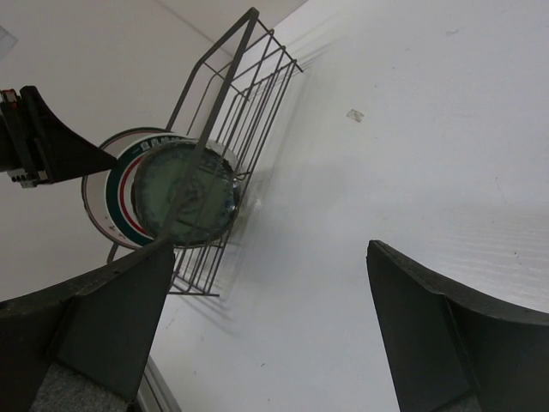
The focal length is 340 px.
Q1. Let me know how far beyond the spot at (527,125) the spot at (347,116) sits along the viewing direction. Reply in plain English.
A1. The front-to-back separation from the spot at (527,125) back to the spot at (347,116) is 0.166 m.

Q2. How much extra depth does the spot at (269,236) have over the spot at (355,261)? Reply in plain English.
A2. The depth of the spot at (269,236) exceeds that of the spot at (355,261) by 0.125 m.

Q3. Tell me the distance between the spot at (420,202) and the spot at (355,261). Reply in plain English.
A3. Measured in 3D, the distance from the spot at (420,202) to the spot at (355,261) is 0.073 m.

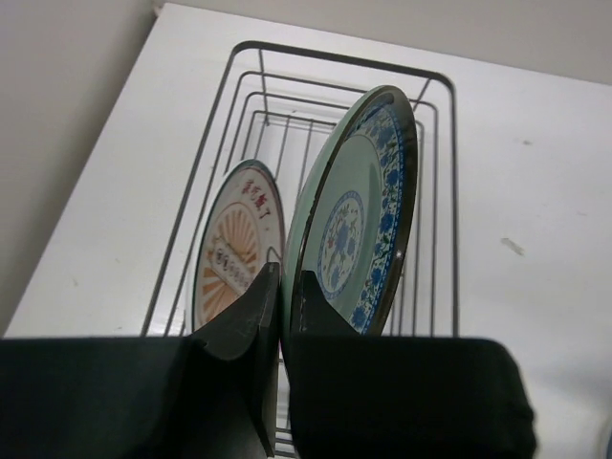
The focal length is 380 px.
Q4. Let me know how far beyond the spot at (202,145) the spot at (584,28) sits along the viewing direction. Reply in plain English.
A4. The front-to-back separation from the spot at (202,145) back to the spot at (584,28) is 0.076 m.

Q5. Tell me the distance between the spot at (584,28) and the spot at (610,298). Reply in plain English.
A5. Measured in 3D, the distance from the spot at (584,28) to the spot at (610,298) is 0.365 m.

